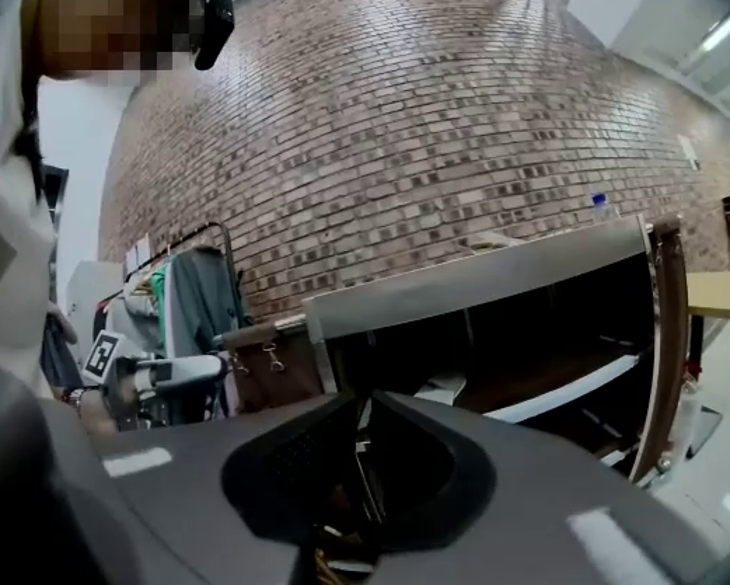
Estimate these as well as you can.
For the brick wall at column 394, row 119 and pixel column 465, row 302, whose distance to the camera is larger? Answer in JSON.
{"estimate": "brick wall at column 394, row 119"}

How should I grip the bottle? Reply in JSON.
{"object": "bottle", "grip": "around the body", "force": "gentle", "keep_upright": true}

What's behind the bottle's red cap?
The cap is blue; a brick wall.

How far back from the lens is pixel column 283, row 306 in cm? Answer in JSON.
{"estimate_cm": 92.3}

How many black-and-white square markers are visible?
There is one black-and-white square marker visible.

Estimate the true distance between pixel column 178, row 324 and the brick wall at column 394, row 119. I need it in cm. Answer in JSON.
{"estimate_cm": 113.8}

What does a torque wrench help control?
It helps control how tightly a bolt or nut is turned.

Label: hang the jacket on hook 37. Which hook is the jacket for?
The jacket goes on hook 37.

